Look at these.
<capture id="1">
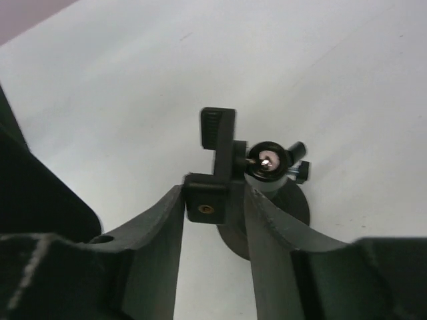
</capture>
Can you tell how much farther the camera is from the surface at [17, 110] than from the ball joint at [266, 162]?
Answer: 28.3 cm
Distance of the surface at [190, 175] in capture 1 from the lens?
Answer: 14.0 cm
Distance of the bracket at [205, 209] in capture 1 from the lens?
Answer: 14.7 cm
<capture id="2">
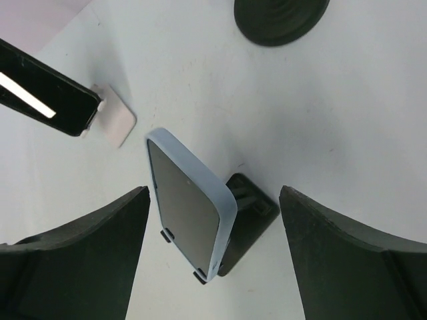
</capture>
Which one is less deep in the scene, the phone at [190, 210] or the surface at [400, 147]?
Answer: the phone at [190, 210]
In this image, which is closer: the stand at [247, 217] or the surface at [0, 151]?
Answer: the stand at [247, 217]
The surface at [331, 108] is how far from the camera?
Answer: 27.3 cm
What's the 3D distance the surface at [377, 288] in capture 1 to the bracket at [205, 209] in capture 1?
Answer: 11.8 cm
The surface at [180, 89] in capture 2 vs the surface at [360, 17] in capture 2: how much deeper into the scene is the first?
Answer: 10.3 cm
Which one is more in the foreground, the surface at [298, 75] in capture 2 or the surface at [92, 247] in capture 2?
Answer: the surface at [92, 247] in capture 2
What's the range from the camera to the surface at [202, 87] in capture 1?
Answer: 40.5 cm
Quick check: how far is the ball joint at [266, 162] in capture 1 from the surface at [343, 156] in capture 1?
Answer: 21.7 cm
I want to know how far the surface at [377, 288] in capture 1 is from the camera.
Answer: 3.2 cm
